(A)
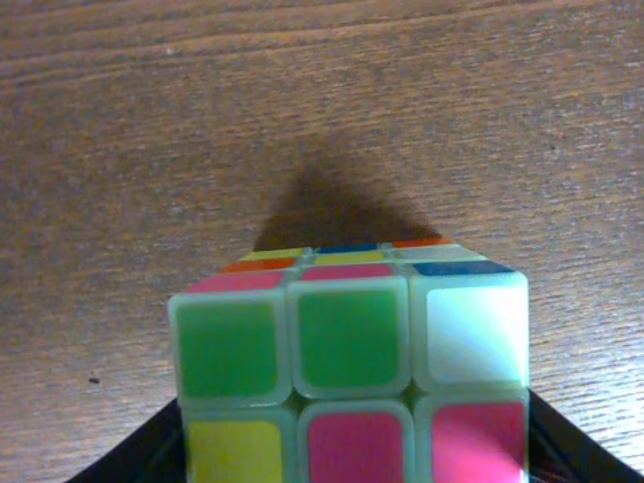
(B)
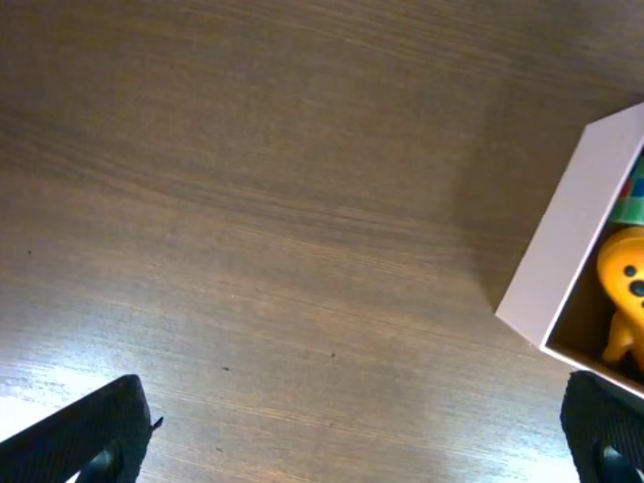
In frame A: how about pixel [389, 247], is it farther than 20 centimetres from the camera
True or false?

False

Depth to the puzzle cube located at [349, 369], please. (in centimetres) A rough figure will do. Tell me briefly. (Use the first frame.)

Somewhere near 7 centimetres.

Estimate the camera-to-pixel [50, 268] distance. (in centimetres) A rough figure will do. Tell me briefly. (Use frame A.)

That's 14 centimetres.

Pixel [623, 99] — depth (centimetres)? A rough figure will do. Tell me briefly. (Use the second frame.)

Its depth is about 36 centimetres.

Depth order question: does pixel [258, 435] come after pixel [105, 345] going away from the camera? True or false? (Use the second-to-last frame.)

False

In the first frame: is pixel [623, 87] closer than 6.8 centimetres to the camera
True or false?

False

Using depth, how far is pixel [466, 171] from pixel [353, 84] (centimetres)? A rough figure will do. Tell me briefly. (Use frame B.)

Around 13 centimetres, point to point.

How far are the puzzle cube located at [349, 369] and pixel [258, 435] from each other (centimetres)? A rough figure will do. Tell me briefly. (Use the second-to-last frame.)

Best guess: 2 centimetres.

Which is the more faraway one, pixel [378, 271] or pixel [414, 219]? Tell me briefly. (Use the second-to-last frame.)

Pixel [414, 219], it's more distant.

